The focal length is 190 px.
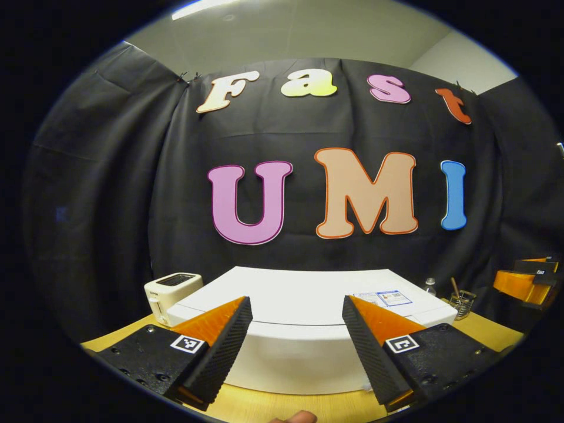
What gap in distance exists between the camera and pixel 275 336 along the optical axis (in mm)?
171

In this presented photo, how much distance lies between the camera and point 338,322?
0.19 meters

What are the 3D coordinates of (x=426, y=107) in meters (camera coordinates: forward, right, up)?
(0.501, 0.601, 0.517)

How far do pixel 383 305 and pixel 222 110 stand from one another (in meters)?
0.90

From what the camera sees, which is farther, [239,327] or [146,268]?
[146,268]

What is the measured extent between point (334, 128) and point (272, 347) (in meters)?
0.65

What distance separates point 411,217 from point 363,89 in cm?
60.6

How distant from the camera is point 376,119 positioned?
20.70 inches

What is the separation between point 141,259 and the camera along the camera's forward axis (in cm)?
60.0

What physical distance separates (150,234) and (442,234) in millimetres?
1112

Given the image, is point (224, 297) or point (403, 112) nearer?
point (224, 297)

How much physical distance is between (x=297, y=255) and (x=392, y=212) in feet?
1.04

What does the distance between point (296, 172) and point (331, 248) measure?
27.7 centimetres

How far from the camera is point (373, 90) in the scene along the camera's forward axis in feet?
1.81

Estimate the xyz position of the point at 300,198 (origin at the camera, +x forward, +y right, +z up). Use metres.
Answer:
(0.547, 0.054, 0.042)

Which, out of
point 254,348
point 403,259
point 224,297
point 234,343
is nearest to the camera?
point 234,343

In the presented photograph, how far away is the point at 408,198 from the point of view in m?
0.47

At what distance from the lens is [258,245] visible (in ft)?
1.87

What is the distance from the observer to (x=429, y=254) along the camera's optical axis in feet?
1.54

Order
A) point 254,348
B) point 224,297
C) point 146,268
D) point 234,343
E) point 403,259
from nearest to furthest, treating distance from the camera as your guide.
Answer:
point 234,343, point 254,348, point 224,297, point 403,259, point 146,268

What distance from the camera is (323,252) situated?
52.5cm

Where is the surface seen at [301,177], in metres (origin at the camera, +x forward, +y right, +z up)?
(0.551, 0.058, 0.117)

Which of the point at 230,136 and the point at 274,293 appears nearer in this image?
the point at 274,293
